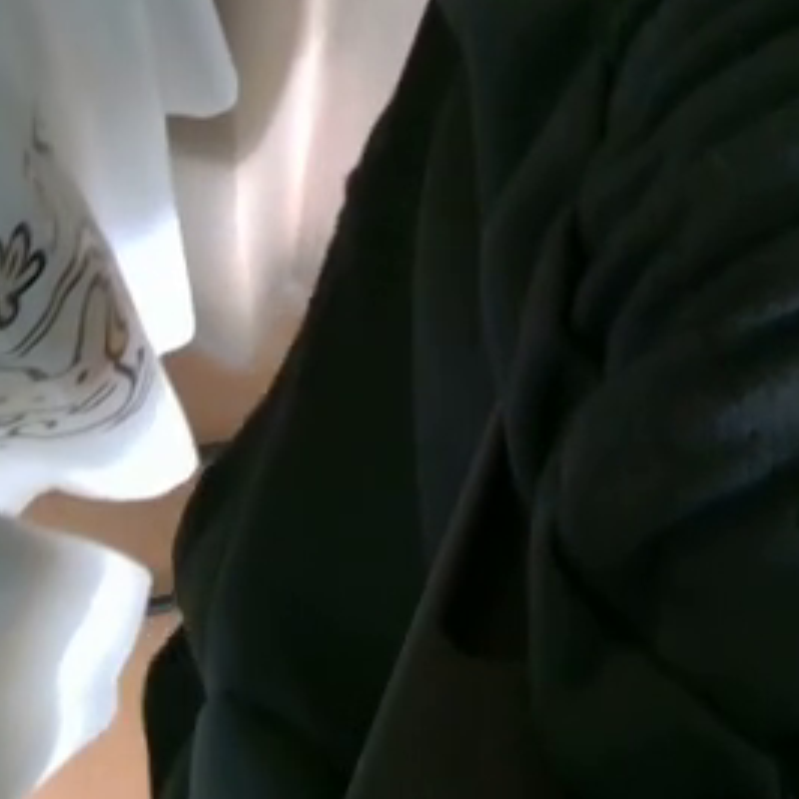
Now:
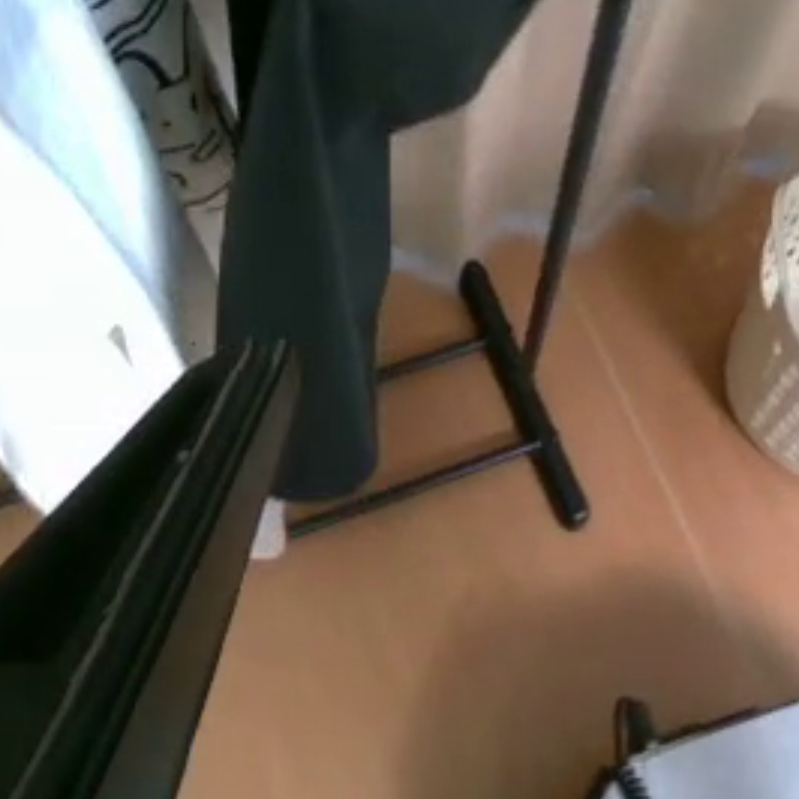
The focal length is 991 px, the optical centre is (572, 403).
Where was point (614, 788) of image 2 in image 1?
out of view
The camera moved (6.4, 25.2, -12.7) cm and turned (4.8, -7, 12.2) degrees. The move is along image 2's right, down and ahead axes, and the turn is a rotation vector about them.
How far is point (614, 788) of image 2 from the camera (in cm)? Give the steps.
In image 1: out of view, so can't triangulate
Depth ~ 94.9 cm
